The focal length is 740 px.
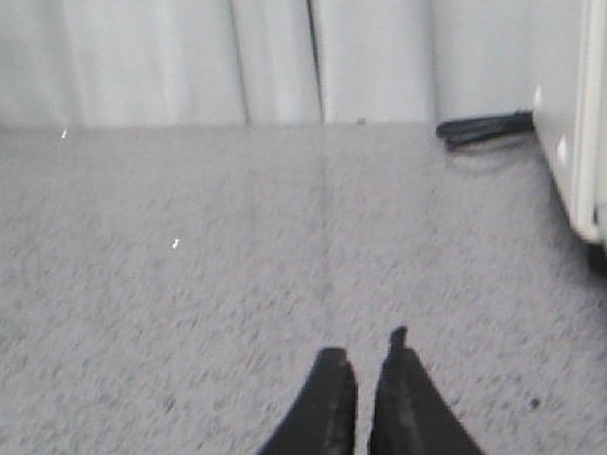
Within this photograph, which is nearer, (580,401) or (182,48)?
(580,401)

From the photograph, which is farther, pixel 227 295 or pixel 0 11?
pixel 0 11

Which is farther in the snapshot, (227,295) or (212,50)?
(212,50)

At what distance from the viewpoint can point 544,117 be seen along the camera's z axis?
44.0 cm

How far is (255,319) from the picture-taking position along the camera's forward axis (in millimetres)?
356

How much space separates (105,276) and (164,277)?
0.034 metres

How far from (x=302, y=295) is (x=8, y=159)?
0.378m

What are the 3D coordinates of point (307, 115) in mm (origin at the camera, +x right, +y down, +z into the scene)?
(4, -104, 683)

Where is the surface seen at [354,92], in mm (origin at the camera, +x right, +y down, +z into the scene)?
(46, -124, 666)

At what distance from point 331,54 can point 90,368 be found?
15.92 inches

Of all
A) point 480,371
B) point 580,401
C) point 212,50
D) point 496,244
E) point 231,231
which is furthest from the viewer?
point 212,50

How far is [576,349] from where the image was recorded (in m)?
0.306

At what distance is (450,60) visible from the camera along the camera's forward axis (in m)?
0.663

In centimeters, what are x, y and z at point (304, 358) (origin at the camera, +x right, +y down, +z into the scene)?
(0.1, 5.6, 32.1)

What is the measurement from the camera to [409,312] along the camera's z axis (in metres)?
0.349

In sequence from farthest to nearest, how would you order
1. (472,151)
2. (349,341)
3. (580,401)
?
(472,151) > (349,341) > (580,401)

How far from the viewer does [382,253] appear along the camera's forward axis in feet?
1.350

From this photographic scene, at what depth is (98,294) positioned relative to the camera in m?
0.397

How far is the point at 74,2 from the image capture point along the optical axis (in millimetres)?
699

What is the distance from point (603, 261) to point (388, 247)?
0.117 m

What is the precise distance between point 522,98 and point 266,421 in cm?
47.1

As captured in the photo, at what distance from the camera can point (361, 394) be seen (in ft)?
0.320

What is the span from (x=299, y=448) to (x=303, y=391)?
14 mm
